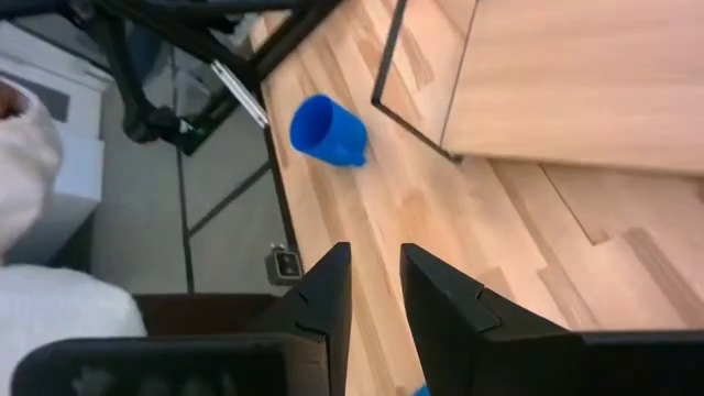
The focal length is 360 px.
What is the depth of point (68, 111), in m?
3.514
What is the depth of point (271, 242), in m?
1.906
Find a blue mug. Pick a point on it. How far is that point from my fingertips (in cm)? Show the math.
Where the fingertips would meet: pixel (385, 257), depth: about 10.9 cm
Blue mug: pixel (343, 132), depth: about 48.7 cm
Ahead = object depth - fingertip depth = 48.7 - 10.9 = 37.8 cm
Right of the fingertips: about -2.0 cm
Down from the fingertips: about -10.5 cm
Total distance = sqrt(ahead^2 + right^2 + down^2) = sqrt(37.8^2 + (-2.0)^2 + (-10.5)^2) = 39.3 cm
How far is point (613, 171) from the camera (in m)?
0.343
